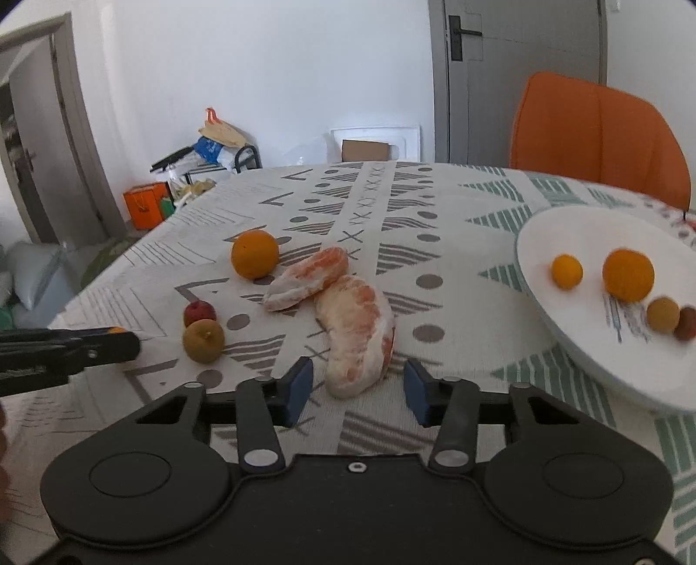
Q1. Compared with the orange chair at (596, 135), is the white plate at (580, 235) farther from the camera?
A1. No.

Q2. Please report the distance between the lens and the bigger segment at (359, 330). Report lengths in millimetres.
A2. 178

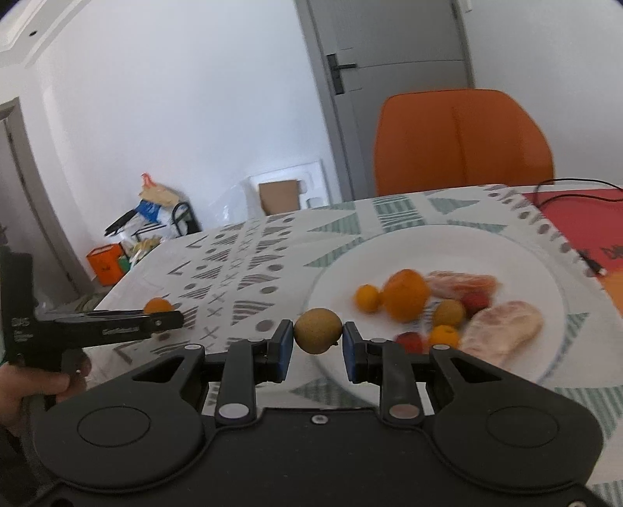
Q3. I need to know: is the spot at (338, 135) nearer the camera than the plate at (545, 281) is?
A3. No.

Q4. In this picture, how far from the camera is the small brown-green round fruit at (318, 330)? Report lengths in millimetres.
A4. 127

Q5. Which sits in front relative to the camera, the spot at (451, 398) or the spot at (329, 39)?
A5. spot at (451, 398)

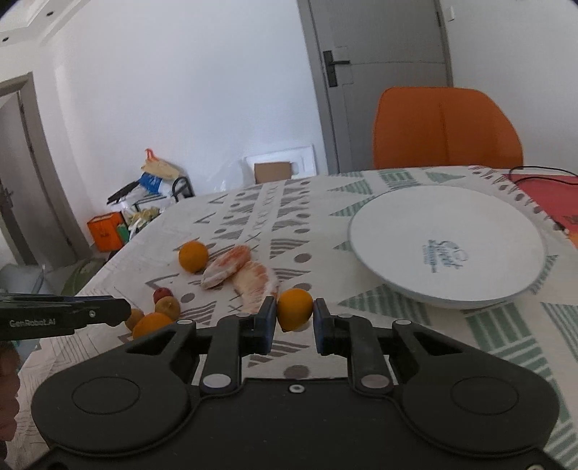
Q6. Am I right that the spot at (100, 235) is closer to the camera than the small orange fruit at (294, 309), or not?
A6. No.

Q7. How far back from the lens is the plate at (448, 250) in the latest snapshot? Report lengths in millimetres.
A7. 256

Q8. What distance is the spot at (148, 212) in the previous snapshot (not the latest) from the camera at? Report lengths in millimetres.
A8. 1640

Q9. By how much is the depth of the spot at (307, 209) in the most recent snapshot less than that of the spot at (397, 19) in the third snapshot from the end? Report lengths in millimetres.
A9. 727

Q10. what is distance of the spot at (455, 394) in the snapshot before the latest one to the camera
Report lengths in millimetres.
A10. 59

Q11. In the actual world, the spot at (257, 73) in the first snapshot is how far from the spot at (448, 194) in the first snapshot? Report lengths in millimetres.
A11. 1658

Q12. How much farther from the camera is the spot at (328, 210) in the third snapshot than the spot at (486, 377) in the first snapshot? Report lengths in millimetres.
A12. 223

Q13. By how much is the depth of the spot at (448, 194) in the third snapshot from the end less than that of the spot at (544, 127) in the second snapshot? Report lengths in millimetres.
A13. 438

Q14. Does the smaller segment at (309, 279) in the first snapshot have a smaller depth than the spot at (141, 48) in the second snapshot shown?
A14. Yes.

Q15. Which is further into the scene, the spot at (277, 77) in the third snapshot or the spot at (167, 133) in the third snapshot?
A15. spot at (167, 133) in the third snapshot

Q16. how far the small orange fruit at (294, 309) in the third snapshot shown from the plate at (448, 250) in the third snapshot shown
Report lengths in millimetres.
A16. 211

